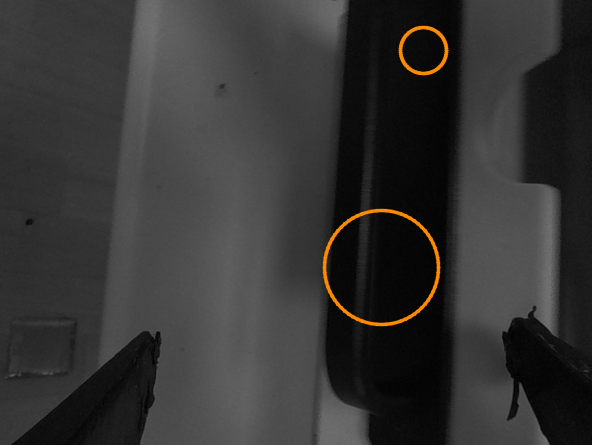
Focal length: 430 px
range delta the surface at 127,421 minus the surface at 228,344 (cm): -19.4
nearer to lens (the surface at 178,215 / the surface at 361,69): surface at 361,69
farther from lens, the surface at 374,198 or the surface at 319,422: surface at 319,422
